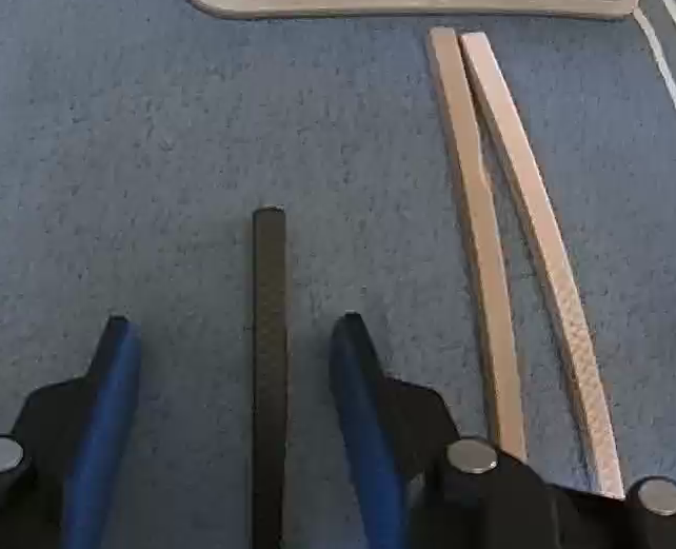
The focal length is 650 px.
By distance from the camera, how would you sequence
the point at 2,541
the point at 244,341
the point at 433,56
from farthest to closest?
the point at 433,56 → the point at 244,341 → the point at 2,541

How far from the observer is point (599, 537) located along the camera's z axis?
0.261ft

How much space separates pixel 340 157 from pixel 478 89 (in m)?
0.04

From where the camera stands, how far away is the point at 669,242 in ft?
0.48

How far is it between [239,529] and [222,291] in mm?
48

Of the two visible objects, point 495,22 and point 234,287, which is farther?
point 495,22

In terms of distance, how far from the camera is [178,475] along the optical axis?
0.12 meters

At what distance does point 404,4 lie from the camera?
0.500ft

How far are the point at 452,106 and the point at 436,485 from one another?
9.1 cm

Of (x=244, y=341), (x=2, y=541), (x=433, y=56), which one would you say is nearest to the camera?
(x=2, y=541)

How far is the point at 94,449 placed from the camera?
3.38 inches

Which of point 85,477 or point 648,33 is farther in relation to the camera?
point 648,33

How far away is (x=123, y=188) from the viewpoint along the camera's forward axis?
0.13 metres

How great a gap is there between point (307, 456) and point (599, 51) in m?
0.13

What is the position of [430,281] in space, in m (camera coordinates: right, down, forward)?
(0.020, 0.002, 0.137)

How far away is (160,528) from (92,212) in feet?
0.22

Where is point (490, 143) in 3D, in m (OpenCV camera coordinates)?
(0.036, -0.030, 0.148)

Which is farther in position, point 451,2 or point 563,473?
point 451,2

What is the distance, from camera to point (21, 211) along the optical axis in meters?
0.13

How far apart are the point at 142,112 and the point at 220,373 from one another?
2.41 inches

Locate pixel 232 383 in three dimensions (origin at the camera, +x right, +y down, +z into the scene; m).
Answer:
(-0.020, 0.022, 0.125)

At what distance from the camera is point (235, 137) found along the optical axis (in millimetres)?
140

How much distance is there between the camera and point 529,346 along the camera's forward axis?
0.14 meters
